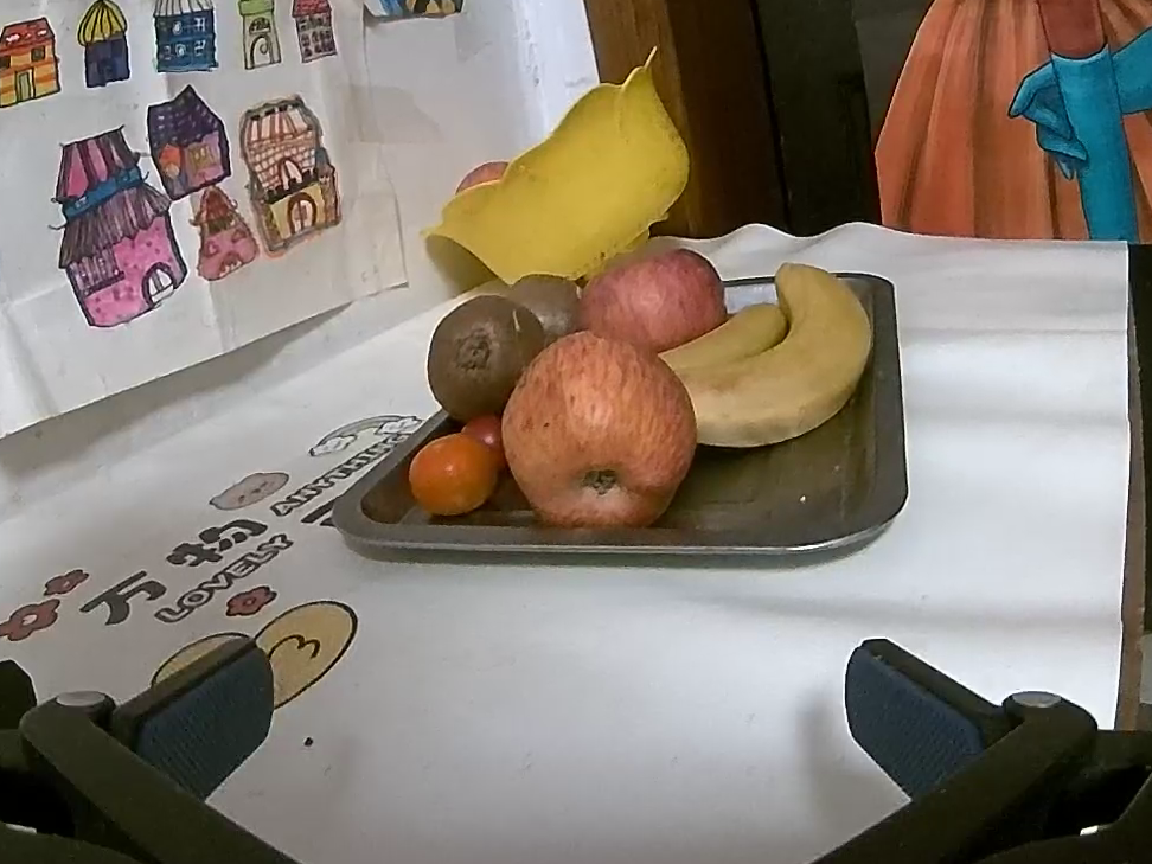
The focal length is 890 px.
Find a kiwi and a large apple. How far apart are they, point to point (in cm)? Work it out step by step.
Kiwi: at (486, 341), depth ≈ 36.6 cm
Large apple: at (597, 422), depth ≈ 27.1 cm
Difference across the image ≈ 5.4 cm
Depth difference = 36.6 - 27.1 = 9.5 cm
Straight-line distance = sqrt(difference across the image^2 + depth difference^2) = sqrt(5.4^2 + 9.5^2) = 10.9 cm
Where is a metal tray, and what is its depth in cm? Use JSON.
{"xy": [808, 497], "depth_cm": 29.9}
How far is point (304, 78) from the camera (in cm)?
57.7
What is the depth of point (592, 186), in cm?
57.6
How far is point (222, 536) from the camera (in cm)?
36.0
